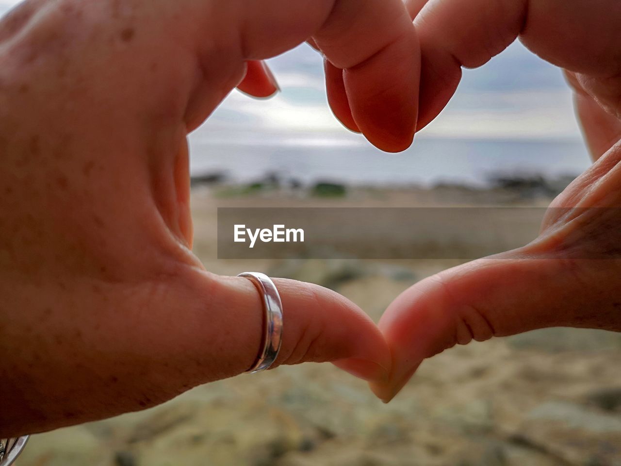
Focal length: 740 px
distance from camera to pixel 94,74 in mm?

about 144mm

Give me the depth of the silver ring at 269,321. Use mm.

about 157mm

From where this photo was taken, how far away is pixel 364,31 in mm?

about 173mm

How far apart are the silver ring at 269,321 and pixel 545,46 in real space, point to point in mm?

about 95mm

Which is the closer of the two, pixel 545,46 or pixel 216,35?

pixel 216,35

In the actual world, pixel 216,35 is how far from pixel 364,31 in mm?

about 40mm

